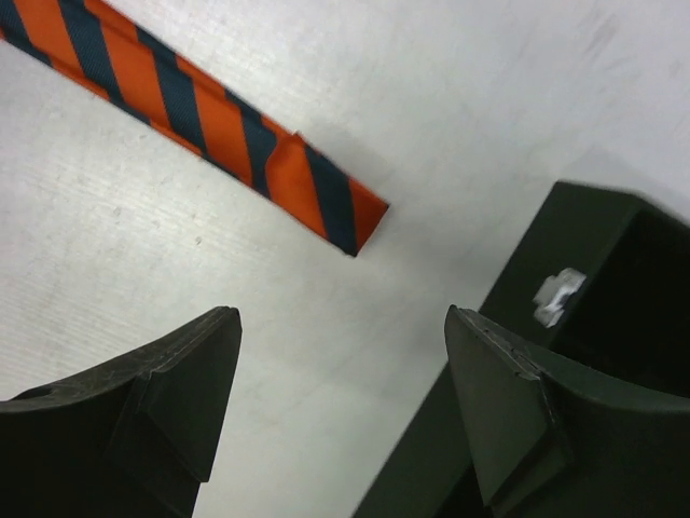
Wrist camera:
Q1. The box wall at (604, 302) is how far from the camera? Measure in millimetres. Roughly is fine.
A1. 267 mm

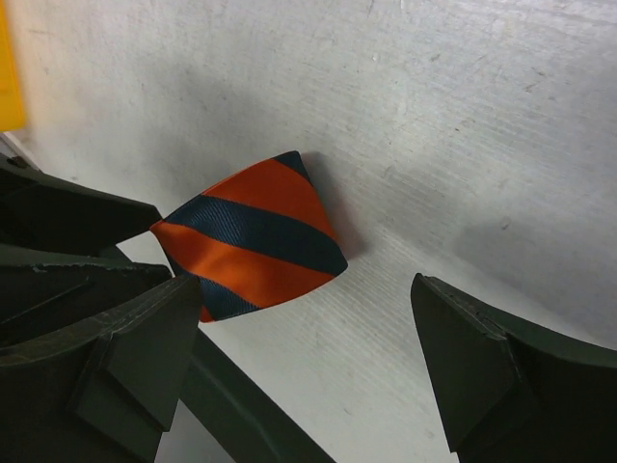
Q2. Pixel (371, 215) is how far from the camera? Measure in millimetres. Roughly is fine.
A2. 189 mm

